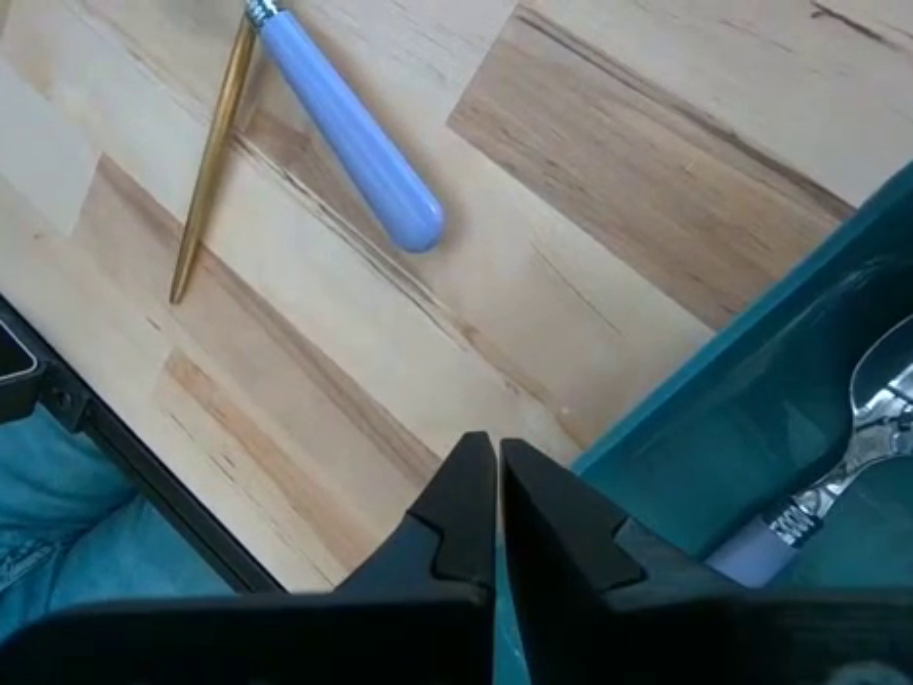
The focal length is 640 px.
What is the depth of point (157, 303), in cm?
25.0
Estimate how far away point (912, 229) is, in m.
0.14
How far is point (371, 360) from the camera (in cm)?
21.4
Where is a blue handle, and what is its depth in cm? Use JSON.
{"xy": [400, 198], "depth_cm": 18.4}
